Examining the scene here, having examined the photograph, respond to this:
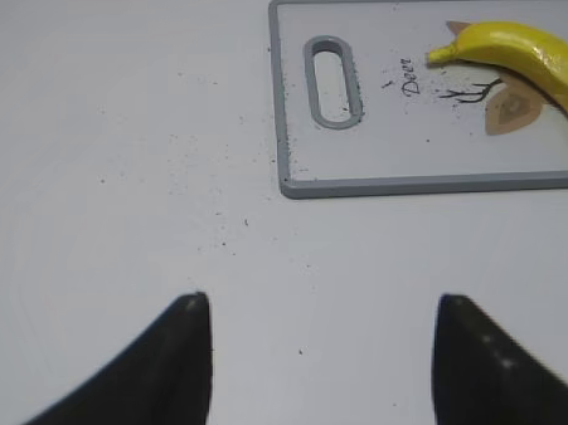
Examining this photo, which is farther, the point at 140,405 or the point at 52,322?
the point at 52,322

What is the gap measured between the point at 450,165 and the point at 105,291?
24.7cm

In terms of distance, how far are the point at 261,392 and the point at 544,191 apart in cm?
24.5

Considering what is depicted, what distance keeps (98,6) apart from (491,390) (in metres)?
0.545

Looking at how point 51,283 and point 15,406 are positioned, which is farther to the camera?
point 51,283

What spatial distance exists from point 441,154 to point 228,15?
23.7 centimetres

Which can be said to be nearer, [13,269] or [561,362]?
[561,362]

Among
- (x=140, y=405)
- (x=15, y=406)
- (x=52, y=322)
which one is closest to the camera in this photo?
(x=140, y=405)

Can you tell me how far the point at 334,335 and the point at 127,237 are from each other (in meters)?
0.146

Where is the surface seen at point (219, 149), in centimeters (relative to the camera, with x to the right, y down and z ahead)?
(-4.7, -4.6, 45.1)

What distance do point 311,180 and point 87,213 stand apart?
15.0 centimetres

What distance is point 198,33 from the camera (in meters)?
0.534

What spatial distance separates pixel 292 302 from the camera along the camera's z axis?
0.377 meters

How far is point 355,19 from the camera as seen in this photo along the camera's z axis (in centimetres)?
54.2

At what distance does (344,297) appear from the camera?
14.94 inches

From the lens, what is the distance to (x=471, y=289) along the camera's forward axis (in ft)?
1.259

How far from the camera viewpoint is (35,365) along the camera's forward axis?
352 mm

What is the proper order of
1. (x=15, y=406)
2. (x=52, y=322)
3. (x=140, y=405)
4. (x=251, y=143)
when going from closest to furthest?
(x=140, y=405) → (x=15, y=406) → (x=52, y=322) → (x=251, y=143)

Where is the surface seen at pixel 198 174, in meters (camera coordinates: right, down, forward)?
(-0.060, -0.027, 0.437)

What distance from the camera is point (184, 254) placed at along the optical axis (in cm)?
39.6

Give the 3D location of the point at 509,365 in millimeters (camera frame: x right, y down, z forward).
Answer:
(33, 22, 91)

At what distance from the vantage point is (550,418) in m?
0.078

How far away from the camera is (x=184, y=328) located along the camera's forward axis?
0.103 m
